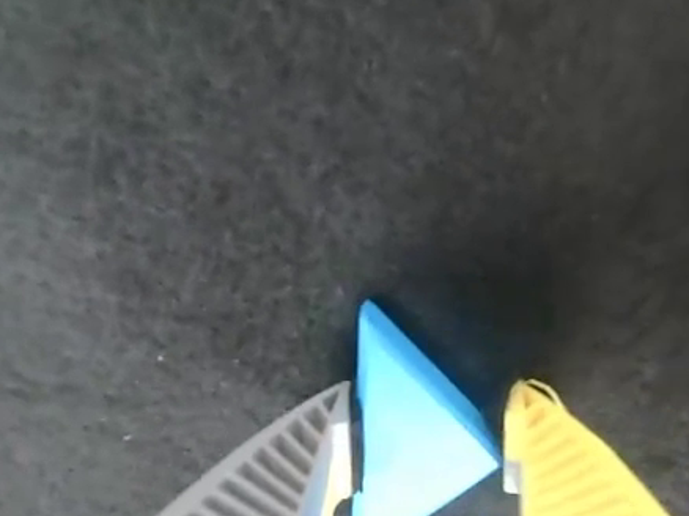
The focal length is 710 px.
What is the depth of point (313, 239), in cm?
9.9
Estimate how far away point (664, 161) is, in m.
0.094
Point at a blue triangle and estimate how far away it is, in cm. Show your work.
Location: (430, 447)
Opposite edges: (362, 431), (488, 435)
Size in the image = √((488 - 362)² + (435 - 431)²) = 126 px
Real size ≈ 1.9 cm
Distance = focal length × real size / size in the image = 710 × 1.9 / 126 = 10.7 cm
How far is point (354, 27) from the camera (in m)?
0.087
